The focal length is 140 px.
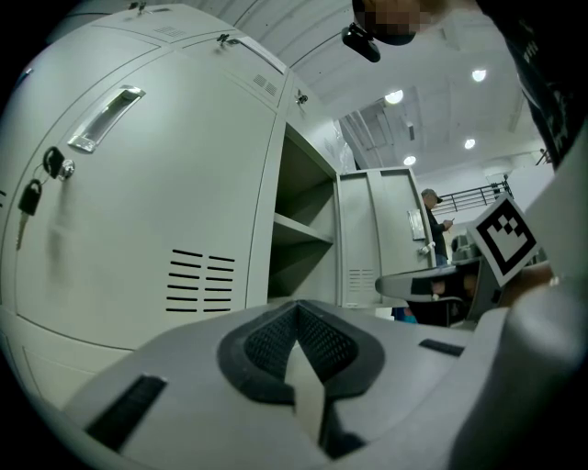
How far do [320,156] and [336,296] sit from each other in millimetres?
421

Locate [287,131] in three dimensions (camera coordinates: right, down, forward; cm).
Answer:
(-1.8, -25.0, 29.3)

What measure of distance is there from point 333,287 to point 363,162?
489.1 cm

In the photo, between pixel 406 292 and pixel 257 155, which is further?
pixel 257 155

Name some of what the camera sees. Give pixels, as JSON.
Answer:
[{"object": "person", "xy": [434, 221]}]

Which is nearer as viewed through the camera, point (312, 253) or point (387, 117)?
point (312, 253)

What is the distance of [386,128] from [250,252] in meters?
5.523

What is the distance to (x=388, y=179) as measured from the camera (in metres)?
0.379

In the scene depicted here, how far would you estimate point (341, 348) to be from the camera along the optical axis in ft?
0.199

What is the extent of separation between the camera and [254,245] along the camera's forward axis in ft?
0.569

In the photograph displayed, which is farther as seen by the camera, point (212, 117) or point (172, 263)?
point (212, 117)

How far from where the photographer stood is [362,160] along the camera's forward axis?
392.8 cm

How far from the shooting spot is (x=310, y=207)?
0.550 meters

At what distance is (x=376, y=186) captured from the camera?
38.0 centimetres

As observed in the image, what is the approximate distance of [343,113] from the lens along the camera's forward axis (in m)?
1.074

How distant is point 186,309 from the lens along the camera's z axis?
10.3cm

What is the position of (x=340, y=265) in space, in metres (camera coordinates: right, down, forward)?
(0.132, 0.091, 0.381)

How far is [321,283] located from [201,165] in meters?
0.437
